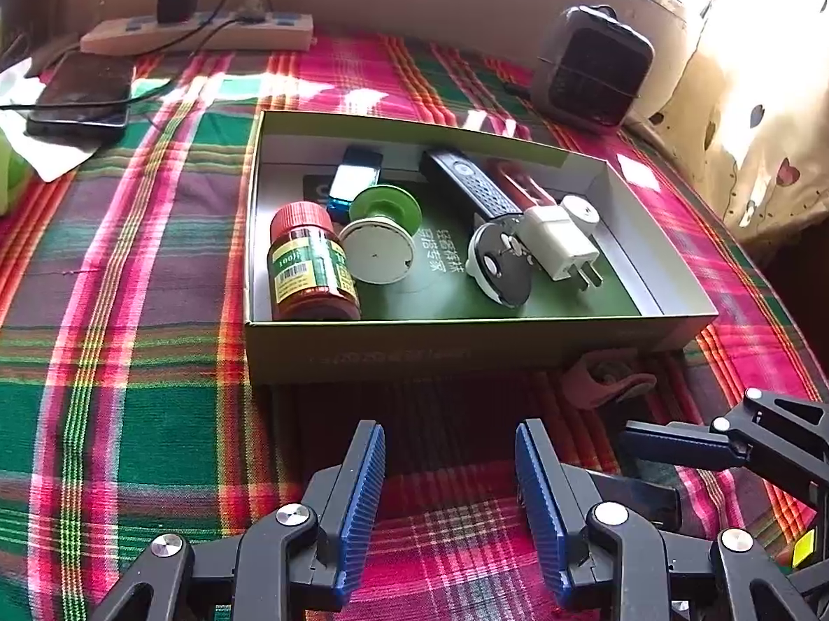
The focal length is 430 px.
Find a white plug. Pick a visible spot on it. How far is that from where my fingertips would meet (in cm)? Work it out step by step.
Where the fingertips would meet: pixel (445, 433), depth ≈ 13.1 cm
White plug: pixel (559, 240), depth ≈ 22.5 cm
Forward = object depth - fingertip depth = 22.5 - 13.1 = 9.4 cm
Right of the fingertips ≈ 6.1 cm
Down from the fingertips ≈ -7.8 cm
Distance = √(forward² + right² + down²) = √(9.4² + 6.1² + (-7.8)²) = 13.7 cm
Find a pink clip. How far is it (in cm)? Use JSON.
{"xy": [608, 381], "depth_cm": 18.1}
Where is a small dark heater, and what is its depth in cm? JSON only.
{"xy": [590, 66], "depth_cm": 37.3}
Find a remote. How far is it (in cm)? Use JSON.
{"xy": [468, 182], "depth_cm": 22.8}
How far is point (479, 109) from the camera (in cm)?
37.5
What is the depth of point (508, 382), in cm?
18.3
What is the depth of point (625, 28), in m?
0.351
